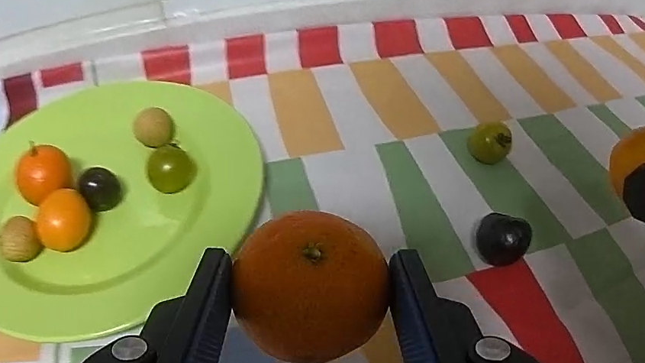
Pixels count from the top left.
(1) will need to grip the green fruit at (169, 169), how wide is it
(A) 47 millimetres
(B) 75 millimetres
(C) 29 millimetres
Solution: (C)
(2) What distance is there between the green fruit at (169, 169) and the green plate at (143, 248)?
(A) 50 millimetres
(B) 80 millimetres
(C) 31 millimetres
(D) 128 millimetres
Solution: (A)
